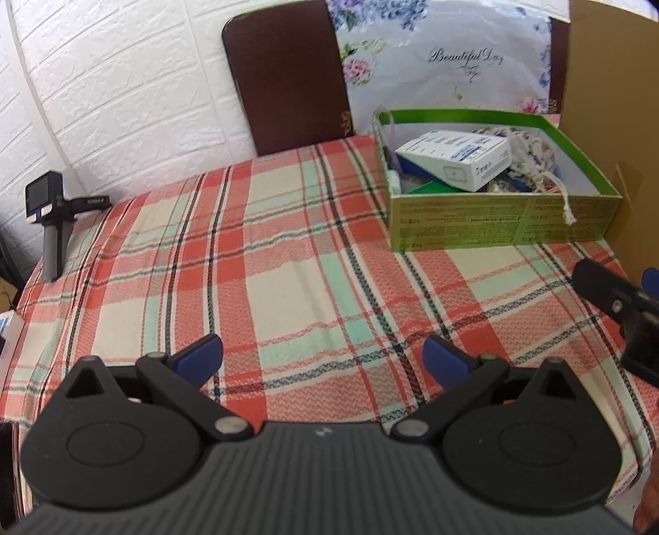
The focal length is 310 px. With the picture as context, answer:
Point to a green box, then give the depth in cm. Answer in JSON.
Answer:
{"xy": [503, 224], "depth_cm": 25.5}

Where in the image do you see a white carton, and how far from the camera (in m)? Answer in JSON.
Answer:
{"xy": [455, 159], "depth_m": 0.260}

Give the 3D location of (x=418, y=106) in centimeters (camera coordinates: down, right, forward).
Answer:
(-28.0, 17.0, 46.9)

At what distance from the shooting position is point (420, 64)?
1.357 feet

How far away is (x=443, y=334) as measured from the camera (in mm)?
227

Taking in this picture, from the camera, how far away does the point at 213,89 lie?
1.358ft

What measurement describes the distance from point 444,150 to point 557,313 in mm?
194

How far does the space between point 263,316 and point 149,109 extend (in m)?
0.41

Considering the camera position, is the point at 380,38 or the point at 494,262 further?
the point at 380,38

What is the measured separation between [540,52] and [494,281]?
55.8 cm

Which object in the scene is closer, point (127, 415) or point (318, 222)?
point (127, 415)

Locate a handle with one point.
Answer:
[52,231]

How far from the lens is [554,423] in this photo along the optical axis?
49 mm

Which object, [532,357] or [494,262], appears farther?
[494,262]

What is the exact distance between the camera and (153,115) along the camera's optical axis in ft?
1.36

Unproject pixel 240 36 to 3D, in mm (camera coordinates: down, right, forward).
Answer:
(-341, -120, 353)

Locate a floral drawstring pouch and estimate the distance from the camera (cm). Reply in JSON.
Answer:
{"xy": [531, 159], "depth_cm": 25.6}

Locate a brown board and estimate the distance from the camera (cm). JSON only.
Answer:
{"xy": [288, 78], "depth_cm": 41.2}

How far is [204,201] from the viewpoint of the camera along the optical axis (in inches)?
16.51

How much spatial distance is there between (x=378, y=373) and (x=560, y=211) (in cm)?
23.6

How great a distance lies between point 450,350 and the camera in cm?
11.2

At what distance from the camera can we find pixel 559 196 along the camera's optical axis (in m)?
0.22
